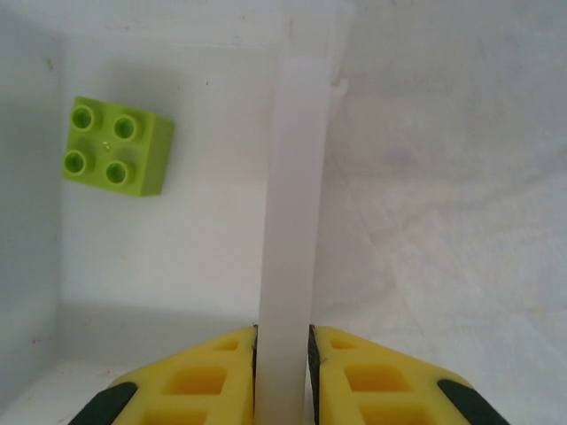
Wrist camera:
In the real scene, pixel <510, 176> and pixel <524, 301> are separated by 53 millimeters, point to point.
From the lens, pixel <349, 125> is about 140 millimeters away.
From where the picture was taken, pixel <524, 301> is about 143 millimeters away.
